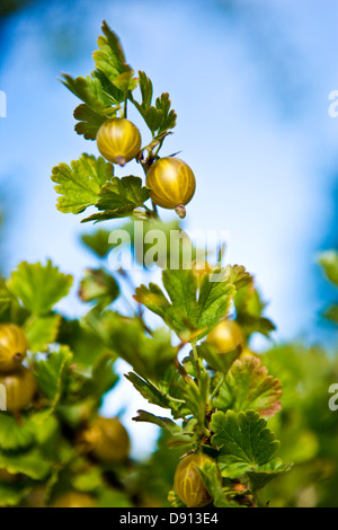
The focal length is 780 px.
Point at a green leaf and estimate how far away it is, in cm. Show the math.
Pixel: (190, 300)
Edge pixels: (139, 302), (248, 280)
Apparent size = sqrt((248 - 139)^2 + (302 - 280)^2) = 111 px
True size: about 3.5 cm
Distance = focal length * true size / apparent size = 780 * 3.5 / 111 = 24.6 cm
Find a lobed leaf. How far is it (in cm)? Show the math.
Pixel: (38, 285)
Edge pixels: (6, 282), (69, 289)
Apparent size = sqrt((69 - 6)^2 + (289 - 282)^2) = 63 px
True size: about 2.7 cm
Distance = focal length * true size / apparent size = 780 * 2.7 / 63 = 33.4 cm
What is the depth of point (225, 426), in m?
0.24
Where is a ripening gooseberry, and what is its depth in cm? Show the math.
Pixel: (171, 184)
Edge pixels: (161, 158), (183, 217)
Apparent size = sqrt((183 - 161)^2 + (217 - 158)^2) = 63 px
True size: about 2.0 cm
Distance = focal length * true size / apparent size = 780 * 2.0 / 63 = 24.8 cm
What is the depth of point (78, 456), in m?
0.33
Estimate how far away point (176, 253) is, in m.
0.24
